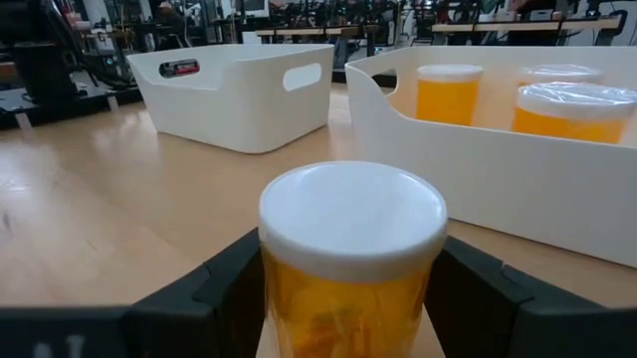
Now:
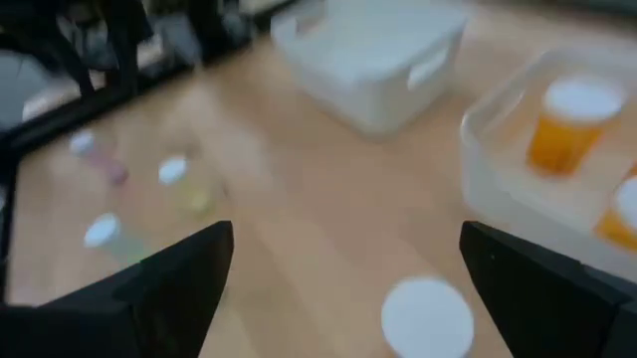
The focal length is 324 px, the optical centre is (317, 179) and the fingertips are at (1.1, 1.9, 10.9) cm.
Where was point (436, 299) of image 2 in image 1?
[353, 175]
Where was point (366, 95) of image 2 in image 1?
[237, 88]
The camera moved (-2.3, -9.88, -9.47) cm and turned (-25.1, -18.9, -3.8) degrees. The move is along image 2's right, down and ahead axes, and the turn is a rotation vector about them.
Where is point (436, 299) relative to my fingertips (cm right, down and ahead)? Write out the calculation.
In image 1: (353, 175)
Lens distortion: small
Without the rotation = (353, 175) rotated by (25.1, 18.9, 3.8) degrees = (489, 19)
Disparity in y = 19 − 299 = -280 px
Pixels from centre = 19 − 179 = -160 px
Depth = (focal length × move down − pixels from centre × move ahead) ÷ disparity = (324 × (-9.88) − (-160) × (-9.47)) ÷ (-280) = (-3201.12 − 1515.2) ÷ (-280) = -4716.32 ÷ (-280) = 16.8 cm
Right of the camera = (x − centre x) × depth ÷ focal length = (436 − 317) × 16.8 ÷ 324 = 6.2 cm
Down from the camera = (y − centre y) × depth ÷ focal length = (299 − 179) × 16.8 ÷ 324 = 6.2 cm
From the fingertips = (right, down, depth) − fingertips = (6.2, 6.2, 16.8) − (1.1, 1.9, 10.9) = (5.1, 4.3, 5.9) cm
Between the fingers? no
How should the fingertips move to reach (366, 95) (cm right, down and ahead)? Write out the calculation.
In image 1: (237, 88)
Lens distortion: small
Without the rotation = (237, 88) rotated by (25.1, 18.9, 3.8) degrees = (354, -99)
Disparity in y = -99 − 95 = -194 px
Pixels from centre = -99 − 179 = -278 px
Depth = (focal length × move down − pixels from centre × move ahead) ÷ disparity = (324 × (-9.88) − (-278) × (-9.47)) ÷ (-194) = (-3201.12 − 2632.66) ÷ (-194) = -5833.78 ÷ (-194) = 30.1 cm
Right of the camera = (x − centre x) × depth ÷ focal length = (366 − 317) × 30.1 ÷ 324 = 4.6 cm
Down from the camera = (y − centre y) × depth ÷ focal length = (95 − 179) × 30.1 ÷ 324 = -7.8 cm
From the fingertips = (right, down, depth) − fingertips = (4.6, -7.8, 30.1) − (1.1, 1.9, 10.9) = (3.5, -9.7, 19.2) cm
Between the fingers? no
